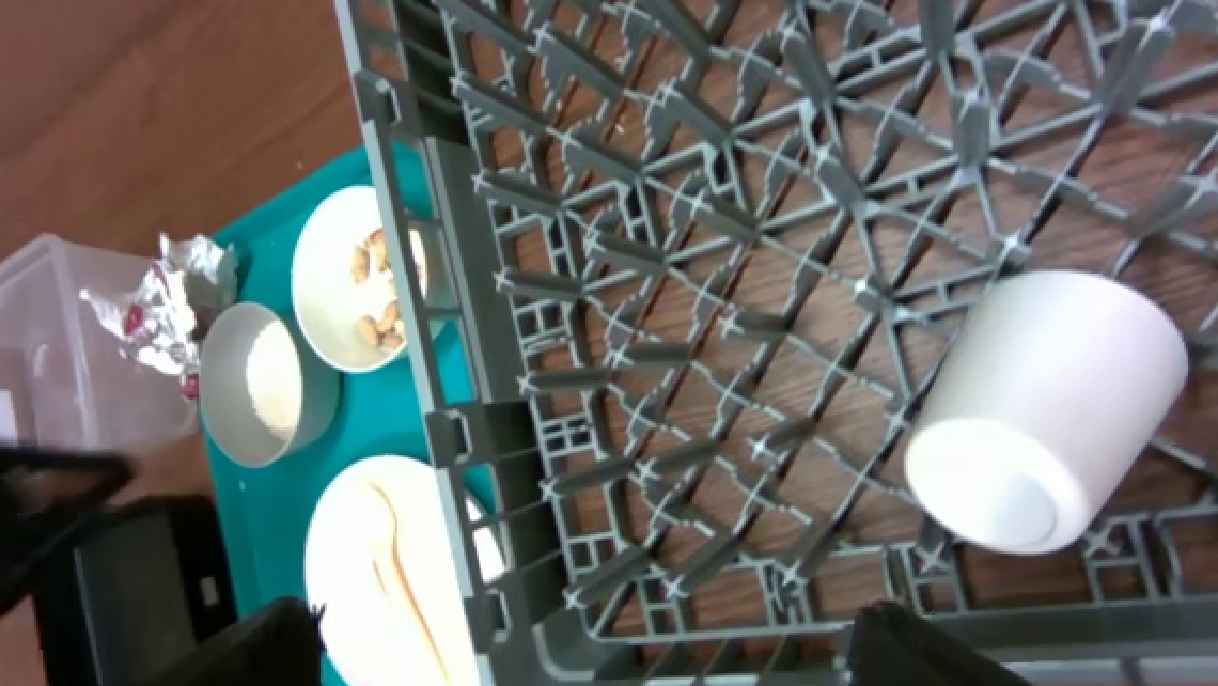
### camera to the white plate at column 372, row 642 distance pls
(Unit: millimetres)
510

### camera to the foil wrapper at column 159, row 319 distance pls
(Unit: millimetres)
540

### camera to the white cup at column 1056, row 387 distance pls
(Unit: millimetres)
221

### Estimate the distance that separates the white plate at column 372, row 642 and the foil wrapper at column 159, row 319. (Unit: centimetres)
30.0

